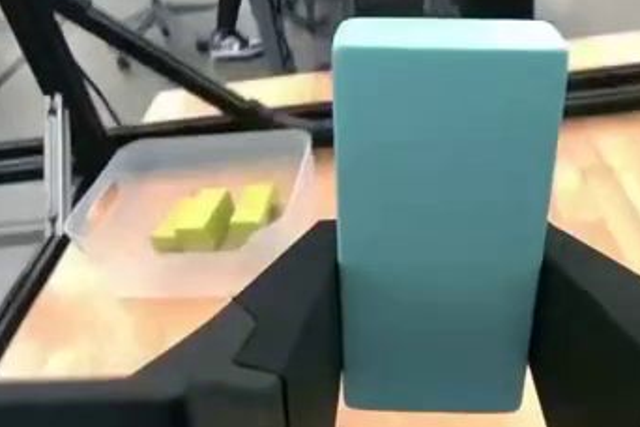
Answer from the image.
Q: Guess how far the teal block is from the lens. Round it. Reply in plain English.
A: About 8 cm.
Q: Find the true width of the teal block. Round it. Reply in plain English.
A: Looks like 3 cm.
